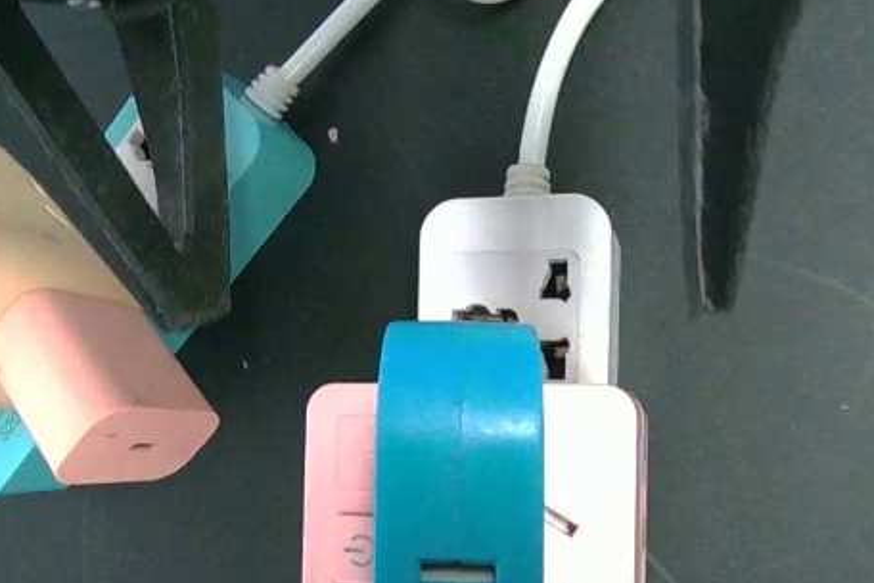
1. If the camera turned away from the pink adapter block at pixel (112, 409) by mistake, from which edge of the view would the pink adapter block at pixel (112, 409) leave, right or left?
left
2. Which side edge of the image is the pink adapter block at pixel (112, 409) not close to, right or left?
right
